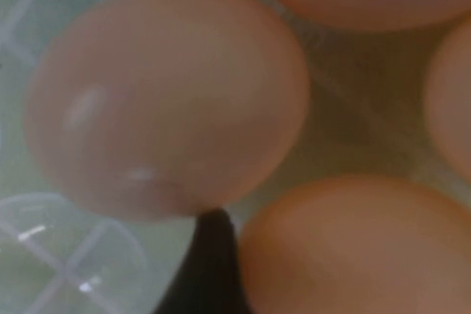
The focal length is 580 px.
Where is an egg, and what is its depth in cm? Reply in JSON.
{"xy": [169, 98], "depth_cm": 10.2}
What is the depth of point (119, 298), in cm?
15.6
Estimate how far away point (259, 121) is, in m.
0.104
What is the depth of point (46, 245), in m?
0.157
